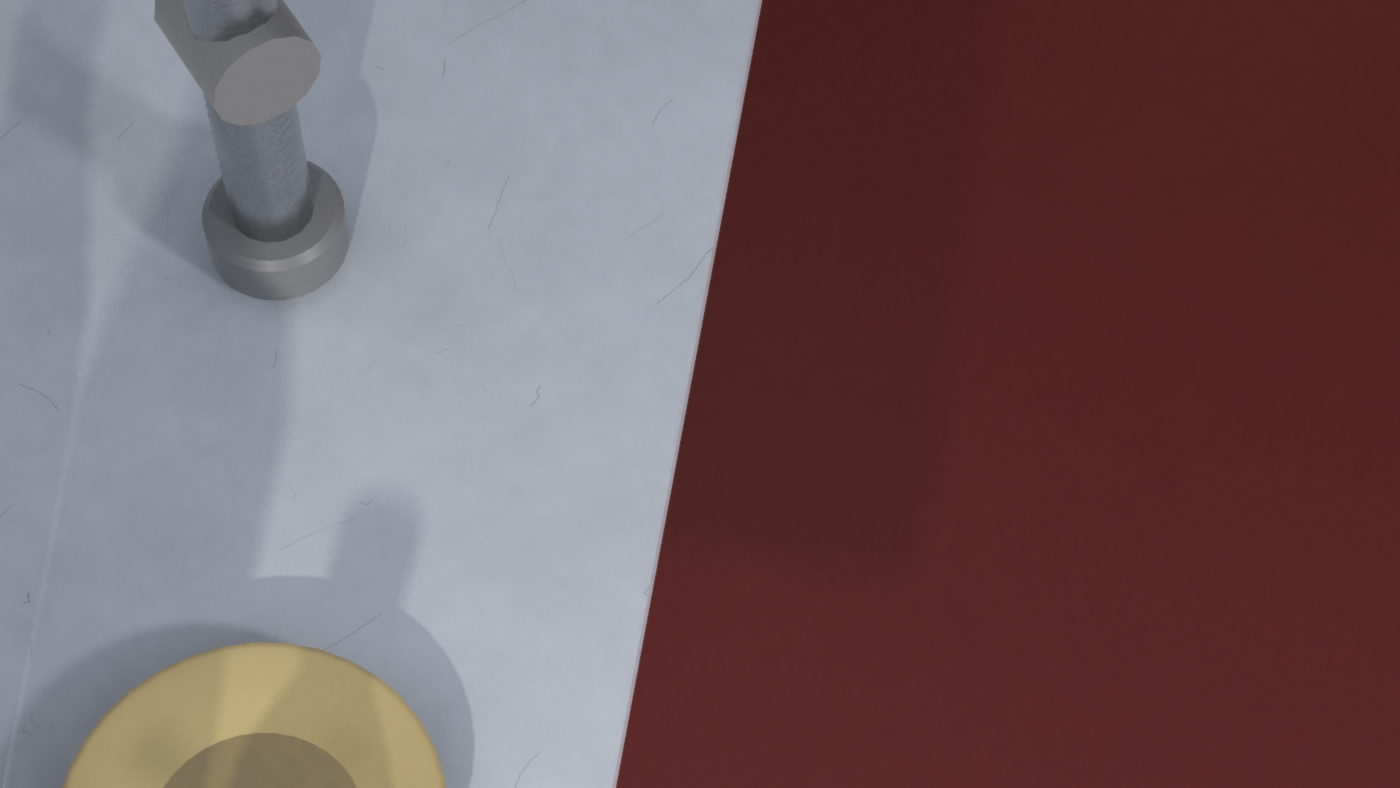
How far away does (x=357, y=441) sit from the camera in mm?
1244

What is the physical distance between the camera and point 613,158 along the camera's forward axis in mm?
1337

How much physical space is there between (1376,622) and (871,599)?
17.02 inches

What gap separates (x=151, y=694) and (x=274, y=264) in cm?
23.4

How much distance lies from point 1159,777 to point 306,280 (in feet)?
3.39

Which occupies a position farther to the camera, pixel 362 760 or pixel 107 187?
pixel 107 187

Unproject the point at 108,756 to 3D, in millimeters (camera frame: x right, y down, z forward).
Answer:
(-271, 166, 1138)

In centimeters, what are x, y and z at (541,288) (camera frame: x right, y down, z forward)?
(-8.3, -5.5, 129.4)

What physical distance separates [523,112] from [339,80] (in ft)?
0.34

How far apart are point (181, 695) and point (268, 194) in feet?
0.82

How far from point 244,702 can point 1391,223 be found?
148.5 cm

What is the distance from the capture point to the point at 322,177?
1283 mm

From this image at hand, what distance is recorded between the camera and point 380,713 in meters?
1.15

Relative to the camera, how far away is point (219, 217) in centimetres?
126.8

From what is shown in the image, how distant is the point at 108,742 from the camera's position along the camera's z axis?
1.14 metres

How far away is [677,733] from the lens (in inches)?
80.60

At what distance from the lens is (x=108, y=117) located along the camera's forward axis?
4.398 ft

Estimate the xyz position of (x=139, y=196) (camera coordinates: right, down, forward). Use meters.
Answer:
(-0.297, -0.105, 1.315)

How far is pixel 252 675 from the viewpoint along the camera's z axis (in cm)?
116.2

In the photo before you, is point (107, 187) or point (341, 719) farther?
point (107, 187)
